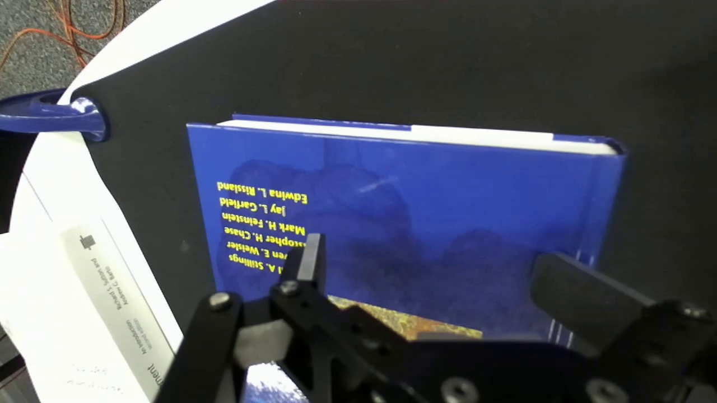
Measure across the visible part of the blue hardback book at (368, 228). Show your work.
True size ≈ 18.7 cm
Edges: (204, 219), (600, 243)
Apparent size = √((600 - 204)² + (243 - 219)²) = 397 px
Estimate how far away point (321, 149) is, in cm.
17.0
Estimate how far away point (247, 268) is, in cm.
21.3
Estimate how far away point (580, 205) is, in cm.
13.9
